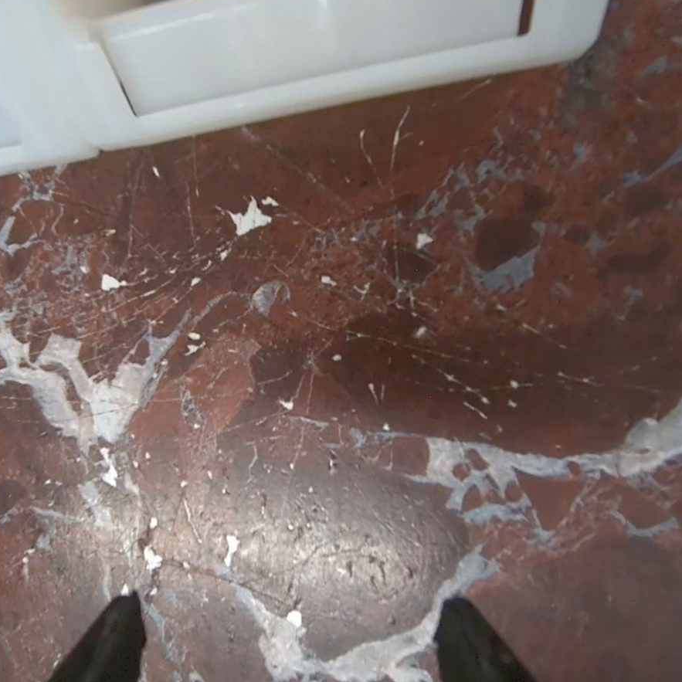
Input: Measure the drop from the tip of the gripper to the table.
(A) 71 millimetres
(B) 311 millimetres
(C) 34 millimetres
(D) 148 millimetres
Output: A
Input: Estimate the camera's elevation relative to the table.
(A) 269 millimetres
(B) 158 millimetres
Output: B
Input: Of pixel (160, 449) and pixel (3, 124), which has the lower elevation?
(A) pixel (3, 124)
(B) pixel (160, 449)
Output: B
